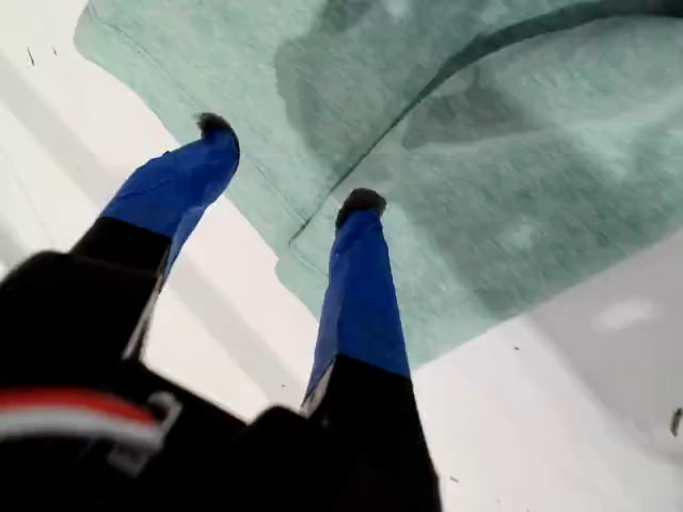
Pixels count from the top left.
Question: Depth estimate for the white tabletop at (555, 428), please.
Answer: Close to 0.210 m.

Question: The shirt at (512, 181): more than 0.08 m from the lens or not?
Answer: yes

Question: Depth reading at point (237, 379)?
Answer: Looks like 0.322 m.

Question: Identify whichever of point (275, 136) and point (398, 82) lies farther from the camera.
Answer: Point (275, 136), by depth.

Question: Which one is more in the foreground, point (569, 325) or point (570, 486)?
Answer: Closer: point (569, 325)

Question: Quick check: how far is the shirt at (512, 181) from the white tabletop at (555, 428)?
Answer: The distance is about 0.105 m.

